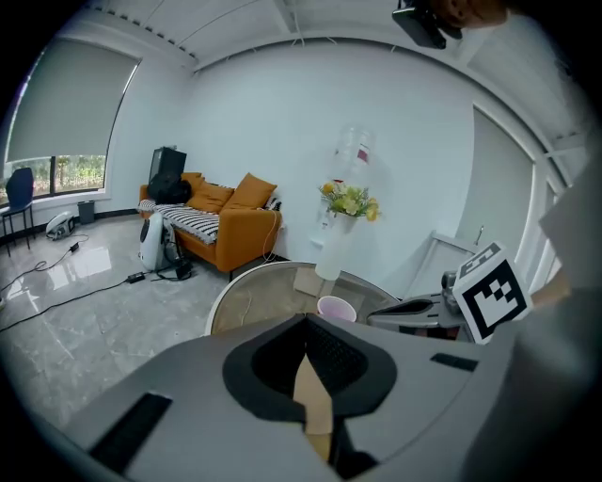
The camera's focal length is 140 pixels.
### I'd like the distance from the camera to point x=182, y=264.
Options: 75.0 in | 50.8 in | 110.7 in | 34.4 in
34.4 in

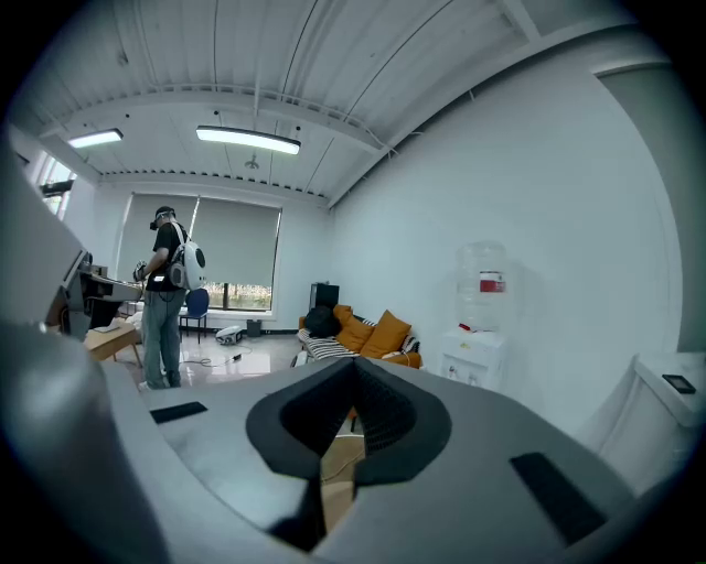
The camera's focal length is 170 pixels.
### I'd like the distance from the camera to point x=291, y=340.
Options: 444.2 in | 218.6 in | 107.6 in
107.6 in

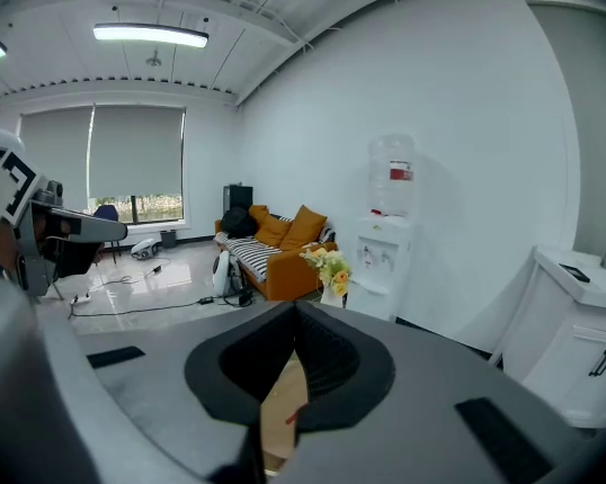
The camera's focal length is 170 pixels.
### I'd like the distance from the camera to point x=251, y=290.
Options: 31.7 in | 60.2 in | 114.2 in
60.2 in

